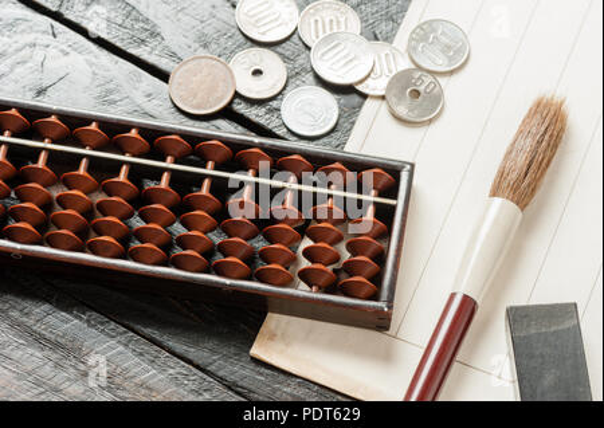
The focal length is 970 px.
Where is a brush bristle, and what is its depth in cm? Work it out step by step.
Pixel: (530, 152)
Edge pixels: (508, 199), (557, 98)
Span in pixels = √((557 − 508)² + (199 − 98)²) = 112 px
Actual span ≈ 3.5 cm
Distance from the camera = focal length × actual span ÷ span in pixels = 970 × 3.5 ÷ 112 = 30.3 cm
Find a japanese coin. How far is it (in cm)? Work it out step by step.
Pixel: (202, 85)
Edge pixels: (169, 90), (234, 79)
Span in pixels = √((234 − 169)² + (90 − 79)²) = 66 px
Actual span ≈ 2.2 cm
Distance from the camera = focal length × actual span ÷ span in pixels = 970 × 2.2 ÷ 66 = 32.3 cm
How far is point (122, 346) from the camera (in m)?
0.30
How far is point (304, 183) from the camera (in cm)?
29.8
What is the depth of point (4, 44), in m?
0.33
